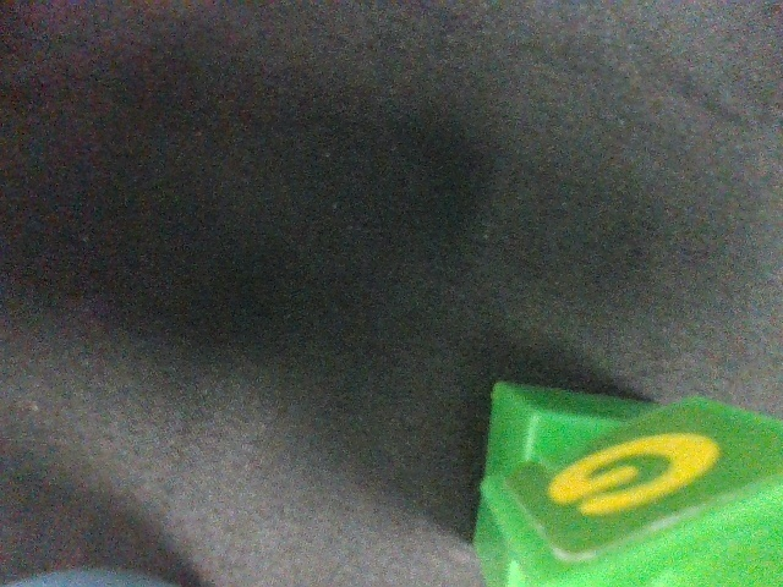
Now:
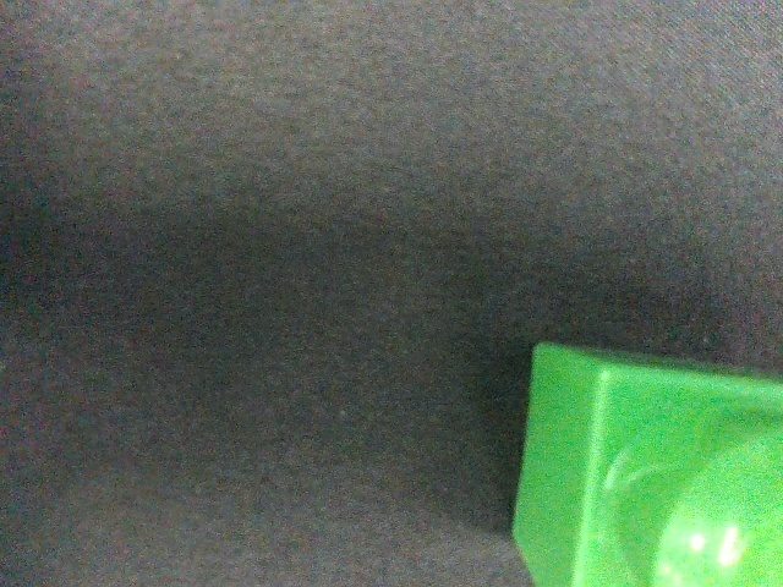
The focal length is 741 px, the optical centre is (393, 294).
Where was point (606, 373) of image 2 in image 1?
moved
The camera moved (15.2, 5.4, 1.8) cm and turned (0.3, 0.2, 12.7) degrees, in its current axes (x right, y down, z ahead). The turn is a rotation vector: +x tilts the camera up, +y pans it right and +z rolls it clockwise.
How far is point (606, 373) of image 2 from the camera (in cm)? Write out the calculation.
Match in image 1: it moved, so can't triangulate
Depth by eye ~ 8.0 cm
